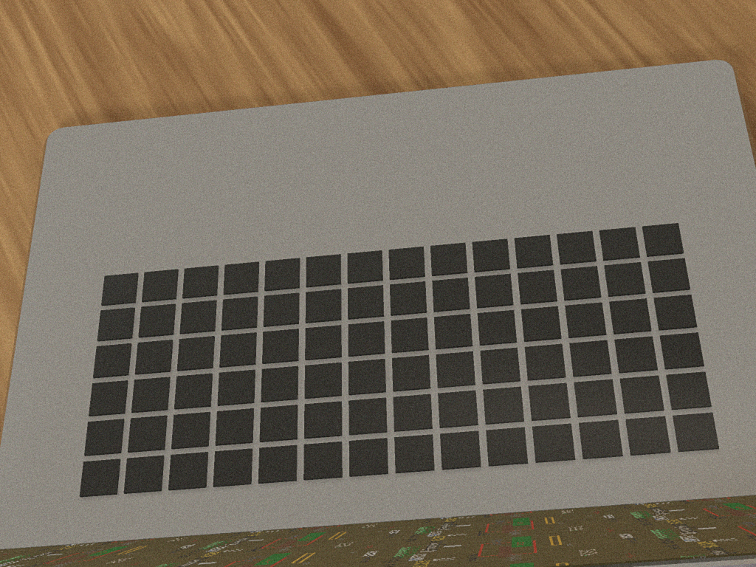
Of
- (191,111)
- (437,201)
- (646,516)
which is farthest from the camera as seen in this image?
(191,111)

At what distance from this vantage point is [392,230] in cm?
60.7

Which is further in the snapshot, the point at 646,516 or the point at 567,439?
the point at 567,439

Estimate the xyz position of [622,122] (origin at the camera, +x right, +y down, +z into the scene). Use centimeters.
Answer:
(11.6, -7.6, 62.3)

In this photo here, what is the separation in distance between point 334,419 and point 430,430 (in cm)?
4.1

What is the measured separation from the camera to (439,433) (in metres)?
0.55

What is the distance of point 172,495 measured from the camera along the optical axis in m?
0.55

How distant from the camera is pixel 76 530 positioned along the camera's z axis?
0.54 meters

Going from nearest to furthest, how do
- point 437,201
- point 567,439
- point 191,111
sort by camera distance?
point 567,439 < point 437,201 < point 191,111

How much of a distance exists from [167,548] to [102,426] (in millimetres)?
113

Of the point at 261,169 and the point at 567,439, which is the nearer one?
the point at 567,439

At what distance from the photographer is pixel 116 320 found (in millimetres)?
598

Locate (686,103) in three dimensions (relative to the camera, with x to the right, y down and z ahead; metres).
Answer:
(0.146, -0.085, 0.625)

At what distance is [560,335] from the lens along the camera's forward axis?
1.848 feet

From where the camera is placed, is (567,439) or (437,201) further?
(437,201)

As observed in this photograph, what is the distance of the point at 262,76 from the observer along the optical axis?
2.256 feet

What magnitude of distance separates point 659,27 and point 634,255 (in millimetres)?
151

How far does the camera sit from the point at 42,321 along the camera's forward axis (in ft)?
1.98

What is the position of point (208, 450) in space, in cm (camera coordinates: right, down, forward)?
(-7.1, 7.0, 55.6)

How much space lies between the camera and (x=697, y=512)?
0.45 meters

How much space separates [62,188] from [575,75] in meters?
0.26

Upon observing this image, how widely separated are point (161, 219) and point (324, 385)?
0.413 feet

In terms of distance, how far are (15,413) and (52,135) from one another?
0.521 feet
